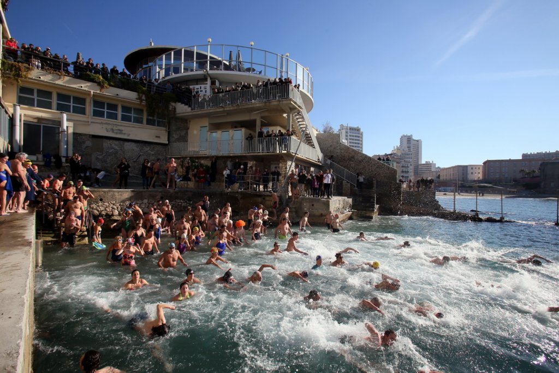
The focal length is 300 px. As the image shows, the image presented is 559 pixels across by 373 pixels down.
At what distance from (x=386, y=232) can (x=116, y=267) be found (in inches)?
506

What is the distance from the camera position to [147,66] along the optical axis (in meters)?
25.8

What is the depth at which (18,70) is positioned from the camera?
15227mm

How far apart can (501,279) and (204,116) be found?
61.2 ft

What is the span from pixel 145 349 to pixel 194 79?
21.6 meters

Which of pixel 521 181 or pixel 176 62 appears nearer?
pixel 176 62

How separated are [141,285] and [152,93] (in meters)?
16.5

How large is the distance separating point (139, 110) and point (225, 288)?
55.9 ft

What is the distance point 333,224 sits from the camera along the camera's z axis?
15273 millimetres

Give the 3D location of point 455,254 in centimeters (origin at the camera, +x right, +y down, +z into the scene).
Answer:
(681, 262, 1159)

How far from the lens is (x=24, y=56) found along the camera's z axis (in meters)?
16.0

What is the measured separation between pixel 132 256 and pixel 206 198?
17.8 feet

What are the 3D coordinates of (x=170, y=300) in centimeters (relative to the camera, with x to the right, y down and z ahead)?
(-243, 253, 668)

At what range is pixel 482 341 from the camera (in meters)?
5.51

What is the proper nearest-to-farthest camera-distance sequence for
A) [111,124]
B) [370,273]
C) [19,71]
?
1. [370,273]
2. [19,71]
3. [111,124]

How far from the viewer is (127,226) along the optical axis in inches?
451

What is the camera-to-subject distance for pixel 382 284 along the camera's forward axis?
7.77 metres

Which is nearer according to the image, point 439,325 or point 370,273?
point 439,325

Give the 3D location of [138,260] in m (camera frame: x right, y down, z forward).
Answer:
(-4.51, 2.36, 9.57)

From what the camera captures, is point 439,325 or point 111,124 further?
point 111,124

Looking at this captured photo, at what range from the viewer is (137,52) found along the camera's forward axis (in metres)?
27.2

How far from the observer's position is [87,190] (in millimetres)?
11523

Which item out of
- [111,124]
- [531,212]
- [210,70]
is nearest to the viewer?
[111,124]
